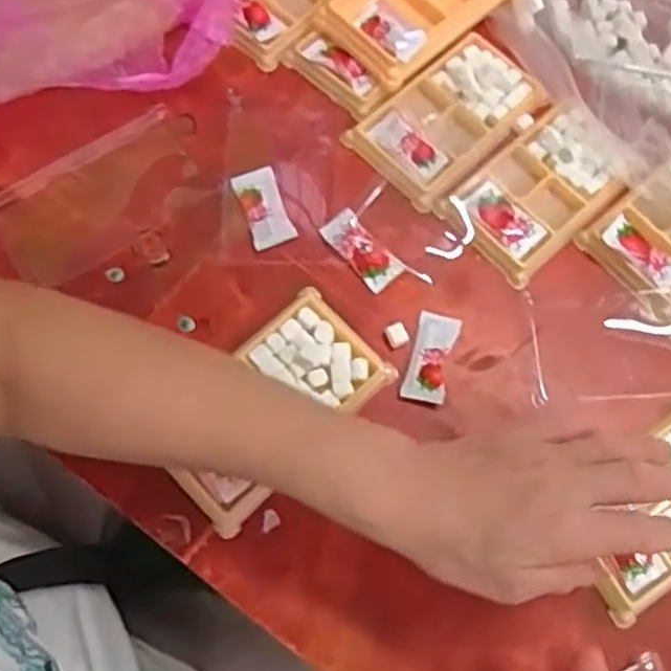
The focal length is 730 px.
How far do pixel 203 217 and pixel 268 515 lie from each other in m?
0.200

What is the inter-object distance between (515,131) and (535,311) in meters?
0.137

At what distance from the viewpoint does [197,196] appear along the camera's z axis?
50.0 cm

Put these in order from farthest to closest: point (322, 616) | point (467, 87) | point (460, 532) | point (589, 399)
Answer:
1. point (467, 87)
2. point (589, 399)
3. point (322, 616)
4. point (460, 532)

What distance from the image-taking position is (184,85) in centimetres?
51.5

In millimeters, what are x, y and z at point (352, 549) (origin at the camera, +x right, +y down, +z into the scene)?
(10, 120, 421)

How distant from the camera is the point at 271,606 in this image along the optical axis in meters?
0.415

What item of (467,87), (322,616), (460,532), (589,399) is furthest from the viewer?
(467,87)

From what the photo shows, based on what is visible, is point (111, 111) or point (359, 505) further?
point (111, 111)

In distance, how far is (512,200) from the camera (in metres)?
0.486

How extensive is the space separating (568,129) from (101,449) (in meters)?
0.377

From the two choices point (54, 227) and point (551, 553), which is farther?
point (54, 227)

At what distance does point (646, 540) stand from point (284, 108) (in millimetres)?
365

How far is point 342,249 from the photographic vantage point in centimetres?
47.9

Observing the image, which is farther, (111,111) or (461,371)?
(111,111)

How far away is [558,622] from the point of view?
415mm

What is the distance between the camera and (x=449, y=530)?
329 millimetres

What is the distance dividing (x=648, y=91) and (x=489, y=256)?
7.24 inches

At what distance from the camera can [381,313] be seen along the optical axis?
47.1 cm

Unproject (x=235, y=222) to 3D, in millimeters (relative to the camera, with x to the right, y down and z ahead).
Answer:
(-67, -76, 491)

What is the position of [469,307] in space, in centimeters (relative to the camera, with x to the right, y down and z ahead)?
(8.7, -1.9, 47.1)

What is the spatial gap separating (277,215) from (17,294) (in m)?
0.193

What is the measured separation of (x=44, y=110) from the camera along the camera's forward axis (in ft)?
1.673
